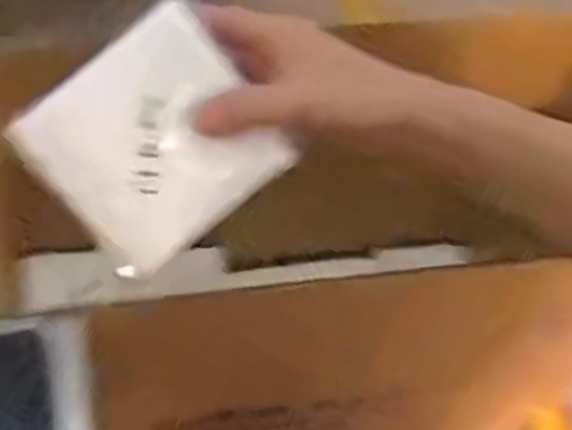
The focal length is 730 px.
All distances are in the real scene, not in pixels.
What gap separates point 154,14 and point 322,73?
0.332 ft

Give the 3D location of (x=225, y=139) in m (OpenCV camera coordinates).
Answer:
(-0.035, -0.043, 0.413)

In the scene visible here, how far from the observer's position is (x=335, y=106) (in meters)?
0.421

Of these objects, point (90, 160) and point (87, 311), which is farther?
point (87, 311)

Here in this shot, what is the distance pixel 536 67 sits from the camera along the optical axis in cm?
79.7

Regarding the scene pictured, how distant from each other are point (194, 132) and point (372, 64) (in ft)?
0.366

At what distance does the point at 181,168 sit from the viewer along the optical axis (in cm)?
41.1

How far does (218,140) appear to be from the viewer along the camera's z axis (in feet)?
1.357

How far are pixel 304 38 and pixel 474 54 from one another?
39.2cm

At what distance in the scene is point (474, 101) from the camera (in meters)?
0.442

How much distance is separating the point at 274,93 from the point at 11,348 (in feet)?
0.706

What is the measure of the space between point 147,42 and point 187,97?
3.8 centimetres

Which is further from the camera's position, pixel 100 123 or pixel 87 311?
pixel 87 311

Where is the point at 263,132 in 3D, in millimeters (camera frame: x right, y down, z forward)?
(-13, -47, 416)

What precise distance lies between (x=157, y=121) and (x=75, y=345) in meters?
0.150

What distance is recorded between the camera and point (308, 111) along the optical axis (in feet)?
1.366

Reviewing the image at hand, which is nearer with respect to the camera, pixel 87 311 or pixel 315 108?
pixel 315 108

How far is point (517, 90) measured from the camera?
83.3cm

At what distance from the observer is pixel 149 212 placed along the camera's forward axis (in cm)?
41.3

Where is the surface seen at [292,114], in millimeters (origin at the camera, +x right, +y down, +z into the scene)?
(2, -57, 416)

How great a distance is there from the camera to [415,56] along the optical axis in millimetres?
790
